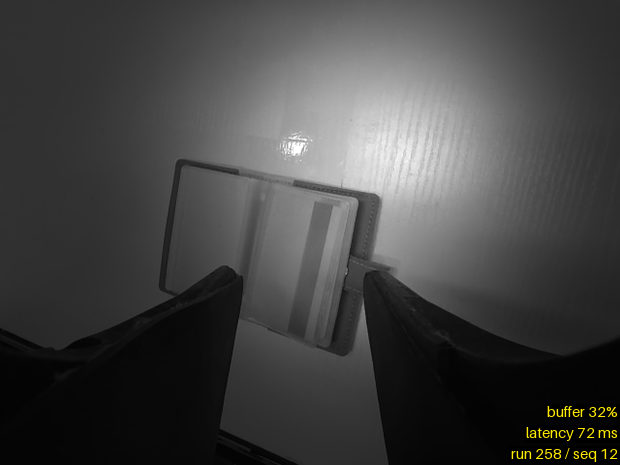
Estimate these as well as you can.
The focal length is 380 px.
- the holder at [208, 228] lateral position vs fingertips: left by 6.8 centimetres
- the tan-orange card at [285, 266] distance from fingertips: 9.8 centimetres
